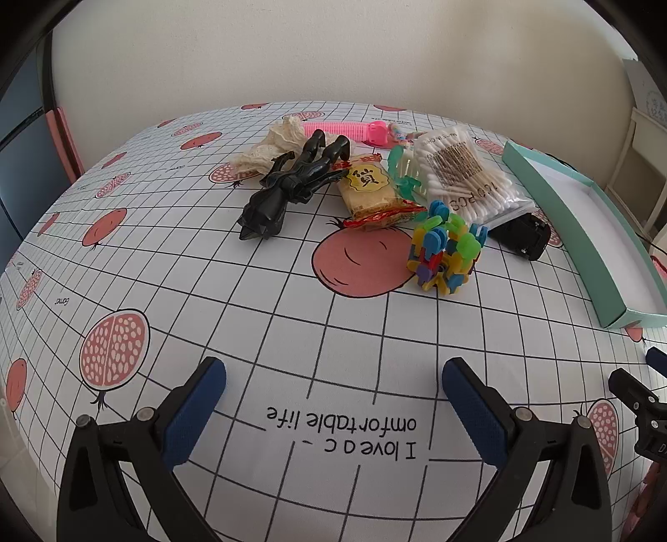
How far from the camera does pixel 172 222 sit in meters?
0.162

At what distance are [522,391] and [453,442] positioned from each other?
43mm

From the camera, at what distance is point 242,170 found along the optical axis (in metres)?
0.195

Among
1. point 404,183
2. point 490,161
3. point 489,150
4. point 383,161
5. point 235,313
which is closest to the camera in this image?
point 235,313

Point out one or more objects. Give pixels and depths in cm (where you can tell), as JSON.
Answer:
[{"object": "table", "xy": [250, 334], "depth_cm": 10.9}, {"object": "pink comb", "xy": [334, 129]}, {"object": "black toy car", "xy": [521, 234], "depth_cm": 13.8}, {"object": "yellow snack packet", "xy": [369, 188], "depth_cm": 14.0}, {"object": "cream cloth", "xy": [271, 146], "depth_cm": 18.3}, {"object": "black dinosaur-like toy", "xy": [288, 188], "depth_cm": 13.4}]

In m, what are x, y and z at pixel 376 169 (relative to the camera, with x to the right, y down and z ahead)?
(0.028, -0.074, 0.148)

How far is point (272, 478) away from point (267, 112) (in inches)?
17.52

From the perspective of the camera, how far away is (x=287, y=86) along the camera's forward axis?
419 millimetres

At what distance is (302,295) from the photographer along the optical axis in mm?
121

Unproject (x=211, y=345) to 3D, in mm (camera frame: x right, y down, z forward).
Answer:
(-55, 27, 105)

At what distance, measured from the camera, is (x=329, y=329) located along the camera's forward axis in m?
0.110

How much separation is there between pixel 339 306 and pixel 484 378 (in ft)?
0.245

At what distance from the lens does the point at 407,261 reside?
0.130m

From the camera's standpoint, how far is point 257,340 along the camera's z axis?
0.107 metres

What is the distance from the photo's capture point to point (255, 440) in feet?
0.267

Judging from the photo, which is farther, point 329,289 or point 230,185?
point 230,185

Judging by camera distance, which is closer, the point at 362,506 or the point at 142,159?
the point at 362,506

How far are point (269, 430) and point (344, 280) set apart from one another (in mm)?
77
